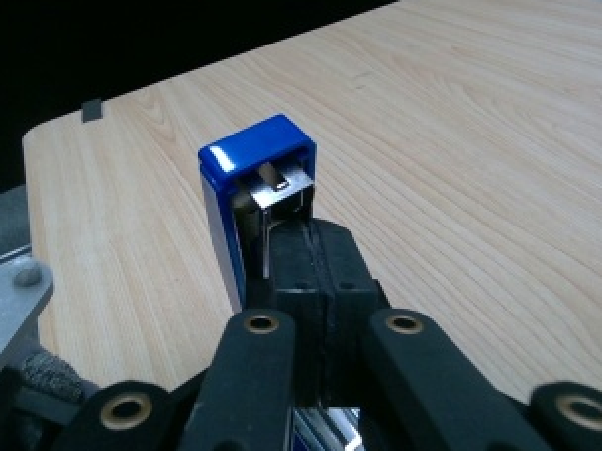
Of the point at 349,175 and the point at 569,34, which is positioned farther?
the point at 569,34

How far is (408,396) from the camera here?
0.06m

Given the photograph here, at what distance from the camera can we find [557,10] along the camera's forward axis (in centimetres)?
46.8

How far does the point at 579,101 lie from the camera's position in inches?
13.20

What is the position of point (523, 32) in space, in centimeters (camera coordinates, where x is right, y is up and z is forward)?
(21.9, 19.1, 44.1)

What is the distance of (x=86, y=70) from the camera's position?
3.338 ft

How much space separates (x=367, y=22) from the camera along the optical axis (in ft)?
1.71

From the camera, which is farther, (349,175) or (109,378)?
(349,175)

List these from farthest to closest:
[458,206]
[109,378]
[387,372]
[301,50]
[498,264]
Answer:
[301,50]
[458,206]
[498,264]
[109,378]
[387,372]

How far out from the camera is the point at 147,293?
0.24 meters

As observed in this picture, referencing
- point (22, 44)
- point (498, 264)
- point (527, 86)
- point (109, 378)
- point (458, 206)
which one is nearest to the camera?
point (109, 378)

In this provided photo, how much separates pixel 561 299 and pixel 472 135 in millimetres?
149

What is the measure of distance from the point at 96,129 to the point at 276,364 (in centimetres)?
40.7

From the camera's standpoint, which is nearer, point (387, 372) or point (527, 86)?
point (387, 372)

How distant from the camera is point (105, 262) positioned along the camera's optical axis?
0.26 meters

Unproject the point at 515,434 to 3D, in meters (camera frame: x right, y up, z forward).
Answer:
(0.024, -0.024, 0.050)

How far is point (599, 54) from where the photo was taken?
0.39 metres

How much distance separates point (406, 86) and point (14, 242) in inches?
52.40

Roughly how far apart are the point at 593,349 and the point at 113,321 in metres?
0.23

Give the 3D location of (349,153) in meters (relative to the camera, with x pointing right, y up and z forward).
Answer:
(0.035, 0.053, 0.321)

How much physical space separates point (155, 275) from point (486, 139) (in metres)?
0.24

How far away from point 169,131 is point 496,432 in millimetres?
376

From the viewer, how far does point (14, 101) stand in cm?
103.0
